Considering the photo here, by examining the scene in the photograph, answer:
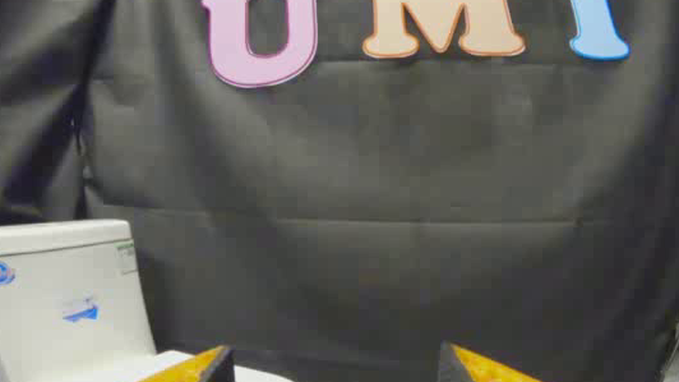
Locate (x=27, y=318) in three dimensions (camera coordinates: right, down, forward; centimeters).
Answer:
(-51.9, 24.0, 51.9)

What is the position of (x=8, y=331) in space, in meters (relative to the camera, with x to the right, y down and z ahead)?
(-0.538, 0.258, 0.479)

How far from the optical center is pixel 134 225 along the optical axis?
3.108ft

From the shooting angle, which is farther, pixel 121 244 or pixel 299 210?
pixel 299 210

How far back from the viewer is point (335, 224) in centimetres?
84.8

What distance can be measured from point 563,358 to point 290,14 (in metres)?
1.075

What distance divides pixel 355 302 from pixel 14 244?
2.198ft

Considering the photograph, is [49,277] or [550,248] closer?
[49,277]

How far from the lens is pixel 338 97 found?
83.2cm

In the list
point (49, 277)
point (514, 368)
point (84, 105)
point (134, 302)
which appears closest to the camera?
point (49, 277)

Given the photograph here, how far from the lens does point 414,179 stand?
2.678ft

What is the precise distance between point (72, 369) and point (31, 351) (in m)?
0.088

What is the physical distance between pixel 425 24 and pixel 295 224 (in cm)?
54.5

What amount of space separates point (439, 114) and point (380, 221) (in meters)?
0.272

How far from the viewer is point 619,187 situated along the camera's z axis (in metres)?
0.746

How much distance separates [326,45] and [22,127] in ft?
2.333

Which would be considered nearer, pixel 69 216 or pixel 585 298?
pixel 585 298

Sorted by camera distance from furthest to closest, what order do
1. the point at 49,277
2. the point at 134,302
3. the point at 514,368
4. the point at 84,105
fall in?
the point at 84,105 > the point at 514,368 > the point at 134,302 > the point at 49,277

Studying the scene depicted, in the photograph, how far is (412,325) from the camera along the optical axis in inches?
32.59

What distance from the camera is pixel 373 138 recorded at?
0.827 metres

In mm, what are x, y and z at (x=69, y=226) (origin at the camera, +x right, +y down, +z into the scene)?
(-498, 75, 655)

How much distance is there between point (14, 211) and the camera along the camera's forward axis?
694 mm

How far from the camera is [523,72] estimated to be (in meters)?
0.769
